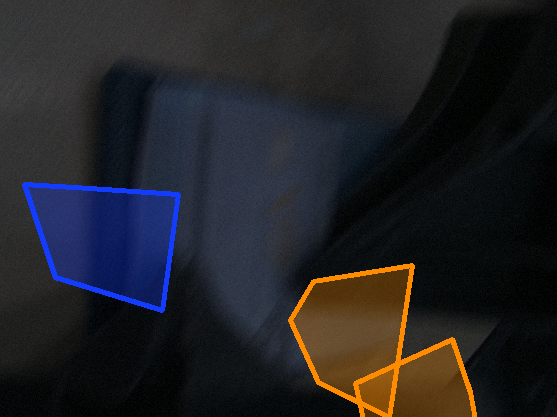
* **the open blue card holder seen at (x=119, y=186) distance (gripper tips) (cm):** 3.1
